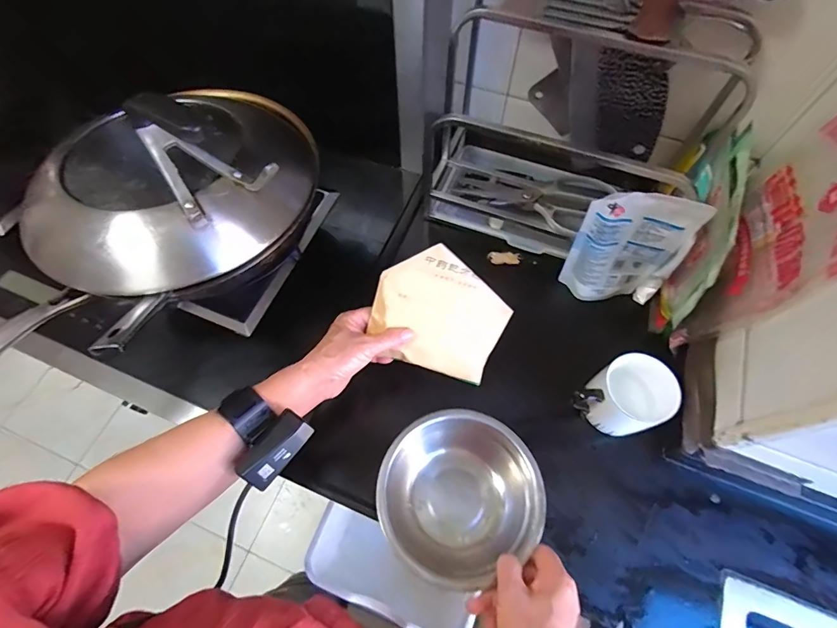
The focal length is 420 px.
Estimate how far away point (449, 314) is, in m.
0.477
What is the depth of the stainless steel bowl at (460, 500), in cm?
45.8
